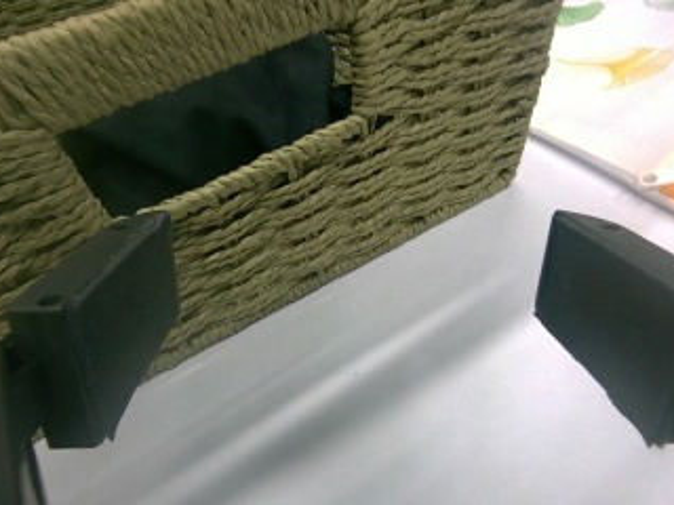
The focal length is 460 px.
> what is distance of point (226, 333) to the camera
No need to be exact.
172 mm
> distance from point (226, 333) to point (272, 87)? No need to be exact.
104 mm
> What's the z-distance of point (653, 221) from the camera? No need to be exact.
195 mm
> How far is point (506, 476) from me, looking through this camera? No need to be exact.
135 mm
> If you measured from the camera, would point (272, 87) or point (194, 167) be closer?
point (194, 167)
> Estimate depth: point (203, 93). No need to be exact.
170 mm
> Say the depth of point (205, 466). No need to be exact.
144 mm
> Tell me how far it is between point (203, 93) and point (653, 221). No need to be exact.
192 mm
